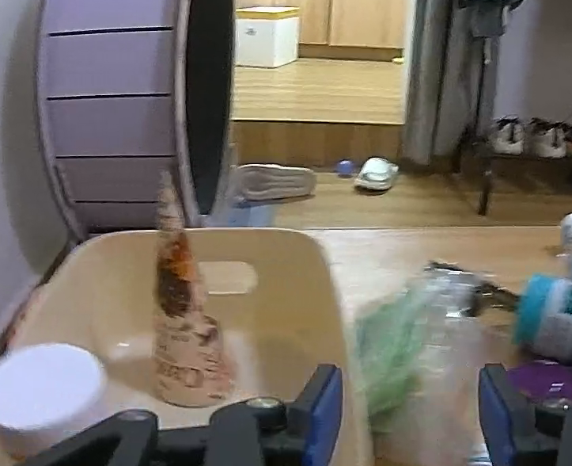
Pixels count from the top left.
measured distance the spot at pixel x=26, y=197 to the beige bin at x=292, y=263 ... 107.2 centimeters
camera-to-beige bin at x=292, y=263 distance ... 31.8 centimeters
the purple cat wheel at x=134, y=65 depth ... 96.9 centimeters
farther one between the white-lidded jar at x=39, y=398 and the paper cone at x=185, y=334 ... the paper cone
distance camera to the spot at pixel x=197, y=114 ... 170.8 centimeters
